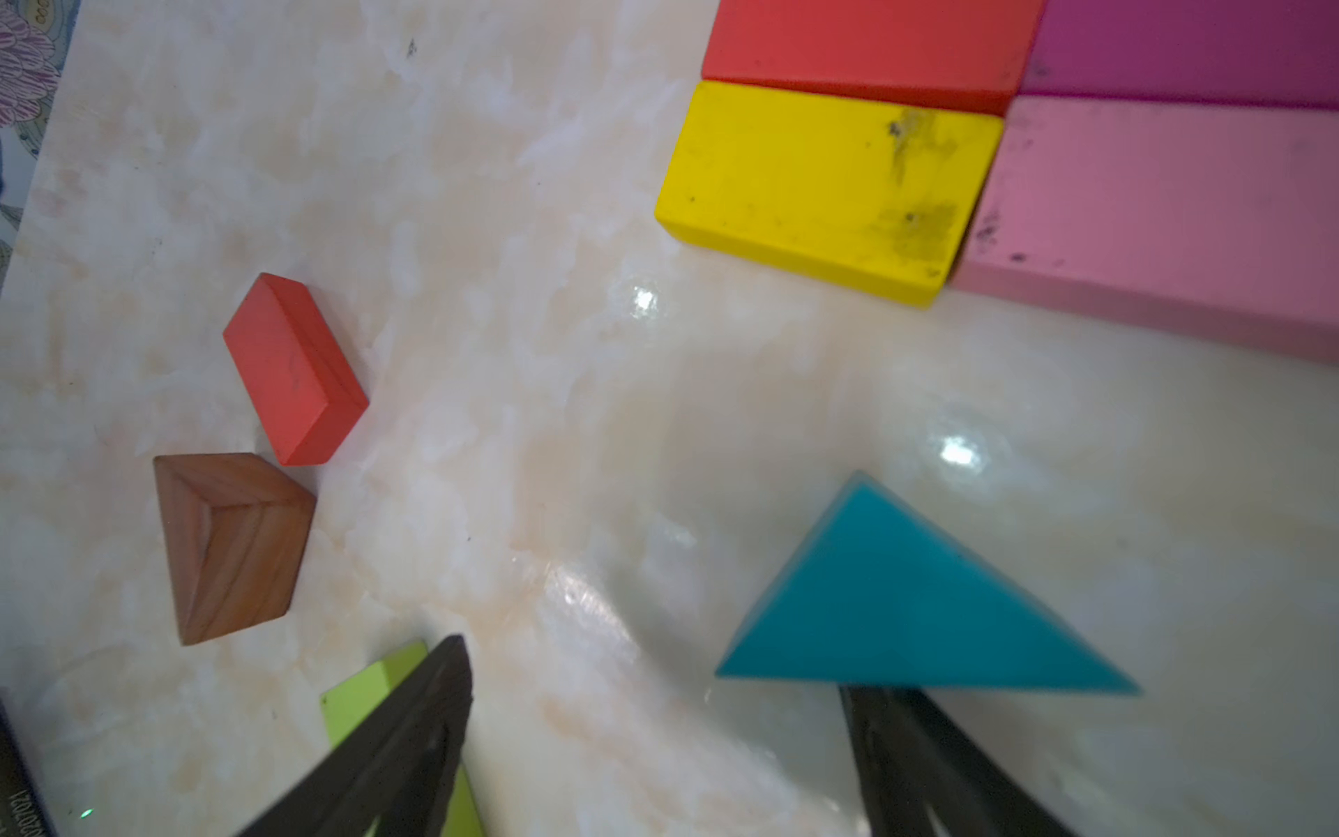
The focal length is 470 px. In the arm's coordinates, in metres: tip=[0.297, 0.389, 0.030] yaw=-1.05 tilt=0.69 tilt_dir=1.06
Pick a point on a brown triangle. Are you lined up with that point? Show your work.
Brown triangle: at (232, 543)
Spot straight below the gripper: (685, 638)
Offset right in the picture ≈ -0.142 m
Offset up in the picture ≈ 0.014 m
Picture right, in the arm's axes = (cos(yaw), sin(yaw)) = (cos(-1.05), sin(-1.05)) = (0.498, -0.867)
Picture up, in the arm's axes = (-sin(yaw), cos(yaw)) = (0.867, 0.498)
Move = offset right × picture right + offset up × picture up = -0.142 × (0.498, -0.867) + 0.014 × (0.867, 0.498) = (-0.059, 0.130) m
New position = tip + move = (0.297, 0.389) + (-0.059, 0.130) = (0.238, 0.519) m
Distance to move = √((-0.059)² + 0.130²) = 0.143 m
Lined up (within 0.02 m)? 0.143 ≥ 0.02, so no
